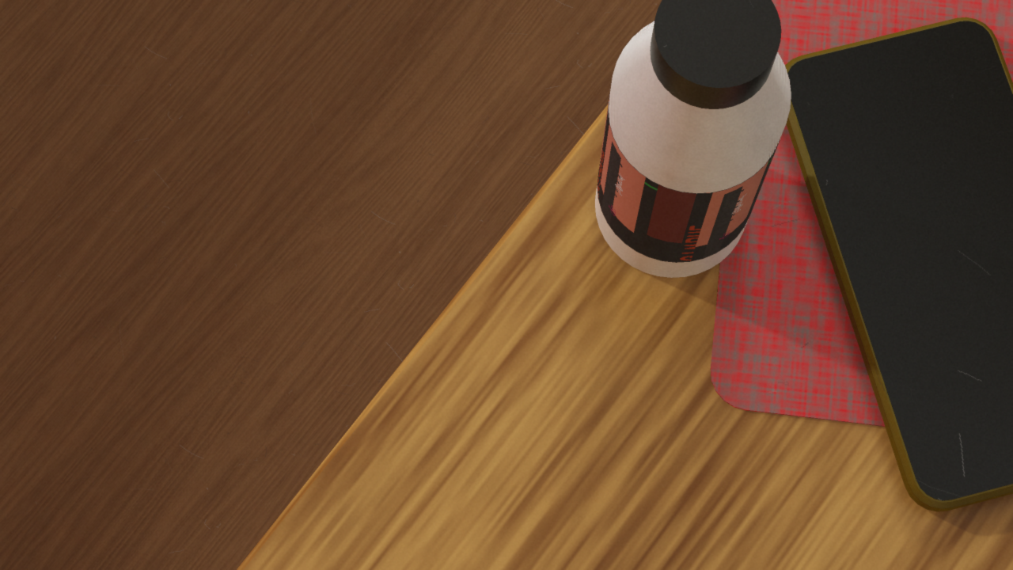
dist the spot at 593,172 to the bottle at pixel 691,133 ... 11 centimetres
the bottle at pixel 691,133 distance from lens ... 45 centimetres
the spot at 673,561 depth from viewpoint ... 51 centimetres
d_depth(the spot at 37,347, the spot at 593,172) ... 67 centimetres
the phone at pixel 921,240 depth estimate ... 53 centimetres
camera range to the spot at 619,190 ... 49 centimetres
